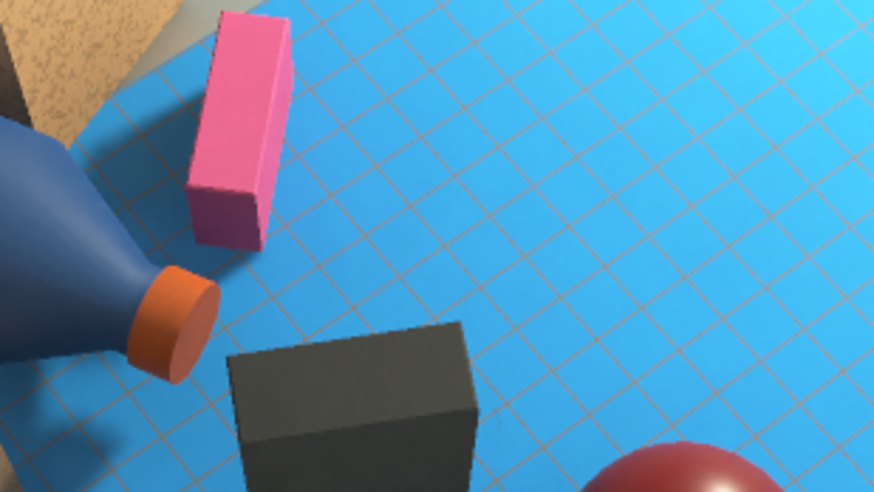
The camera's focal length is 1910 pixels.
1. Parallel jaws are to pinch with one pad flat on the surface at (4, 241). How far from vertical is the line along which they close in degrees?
33
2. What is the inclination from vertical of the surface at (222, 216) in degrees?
0
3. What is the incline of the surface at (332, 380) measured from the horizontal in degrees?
0
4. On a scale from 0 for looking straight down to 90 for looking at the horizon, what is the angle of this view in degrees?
28
